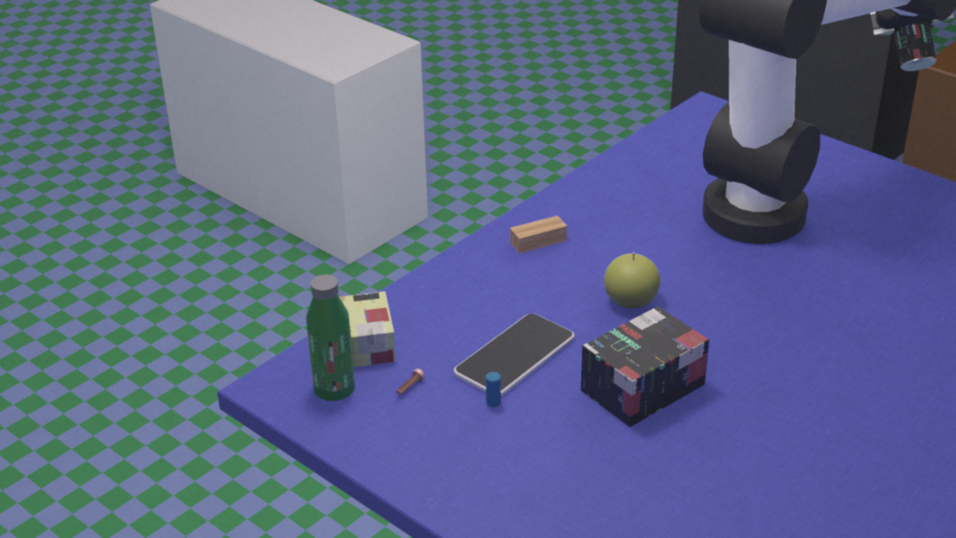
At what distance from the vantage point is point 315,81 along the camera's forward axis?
302.9 cm

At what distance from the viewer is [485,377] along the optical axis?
1605 millimetres

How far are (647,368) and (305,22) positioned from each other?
1.951 meters

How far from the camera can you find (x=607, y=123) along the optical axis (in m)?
3.813

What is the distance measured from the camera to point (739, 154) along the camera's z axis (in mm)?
1797

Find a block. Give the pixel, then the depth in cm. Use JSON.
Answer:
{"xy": [538, 234], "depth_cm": 182.8}

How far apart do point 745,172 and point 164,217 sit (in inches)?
78.75

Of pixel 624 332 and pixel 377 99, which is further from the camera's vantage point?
pixel 377 99

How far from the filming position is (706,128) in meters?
2.106

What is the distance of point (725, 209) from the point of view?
1.848 metres

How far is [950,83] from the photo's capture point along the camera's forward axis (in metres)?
2.964

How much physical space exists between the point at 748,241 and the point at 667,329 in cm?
31.6

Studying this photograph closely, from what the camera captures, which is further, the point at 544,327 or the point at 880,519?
the point at 544,327

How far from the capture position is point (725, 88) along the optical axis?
3.703m

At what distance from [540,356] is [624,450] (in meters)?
0.179

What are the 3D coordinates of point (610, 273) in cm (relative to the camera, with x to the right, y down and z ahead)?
(16.4, 0.6, 170.2)

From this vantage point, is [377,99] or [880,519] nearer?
[880,519]

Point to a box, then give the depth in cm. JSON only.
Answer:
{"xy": [644, 365], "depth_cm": 152.4}

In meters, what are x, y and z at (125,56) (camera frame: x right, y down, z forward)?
(-1.080, -0.652, 4.212)
